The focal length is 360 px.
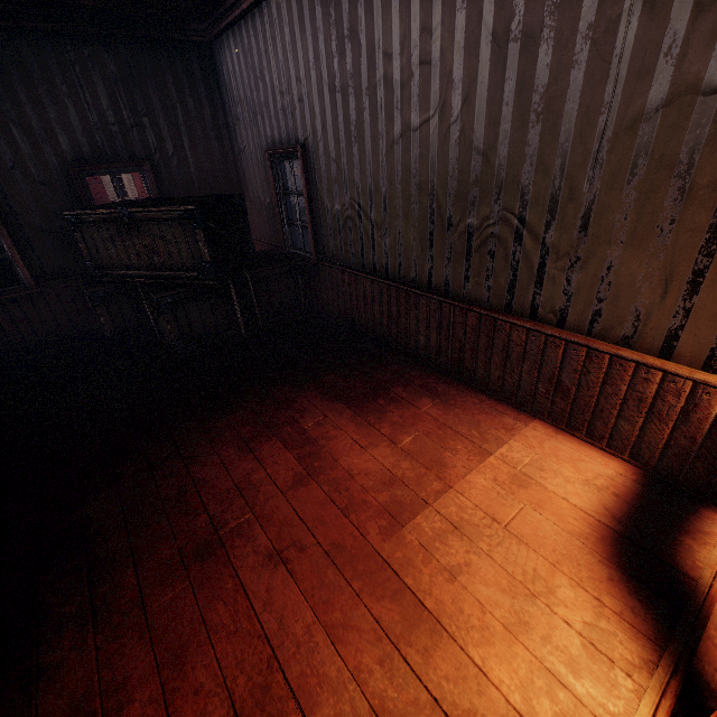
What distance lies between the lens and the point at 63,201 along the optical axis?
513cm

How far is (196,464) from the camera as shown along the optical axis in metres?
3.02

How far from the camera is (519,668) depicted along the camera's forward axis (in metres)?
1.71

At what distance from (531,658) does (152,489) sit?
2721 millimetres

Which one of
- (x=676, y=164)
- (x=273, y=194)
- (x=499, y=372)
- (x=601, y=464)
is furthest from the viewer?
(x=273, y=194)

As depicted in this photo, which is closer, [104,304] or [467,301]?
[467,301]

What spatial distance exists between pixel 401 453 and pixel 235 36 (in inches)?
232

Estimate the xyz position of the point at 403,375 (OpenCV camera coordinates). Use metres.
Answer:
(0.50, 0.19, 3.95)

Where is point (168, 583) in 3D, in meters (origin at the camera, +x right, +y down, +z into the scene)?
(-1.15, 1.36, 2.18)

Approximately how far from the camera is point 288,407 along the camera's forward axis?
11.9 feet

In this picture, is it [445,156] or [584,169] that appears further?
[445,156]

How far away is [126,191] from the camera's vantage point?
19.1m

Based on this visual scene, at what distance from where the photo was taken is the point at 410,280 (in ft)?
12.8

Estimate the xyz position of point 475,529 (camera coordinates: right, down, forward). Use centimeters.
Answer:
(76, 111, 233)

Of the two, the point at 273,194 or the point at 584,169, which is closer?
the point at 584,169

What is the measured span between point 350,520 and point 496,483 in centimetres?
110

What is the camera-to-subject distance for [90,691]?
1.74 m

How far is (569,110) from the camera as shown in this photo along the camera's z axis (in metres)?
2.23

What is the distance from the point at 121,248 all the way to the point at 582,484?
551cm

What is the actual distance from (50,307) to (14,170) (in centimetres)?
185

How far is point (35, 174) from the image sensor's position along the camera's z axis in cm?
487

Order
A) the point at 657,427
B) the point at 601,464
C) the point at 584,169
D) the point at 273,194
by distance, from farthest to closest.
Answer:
the point at 273,194 > the point at 601,464 > the point at 657,427 > the point at 584,169

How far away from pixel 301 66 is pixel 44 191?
3958mm
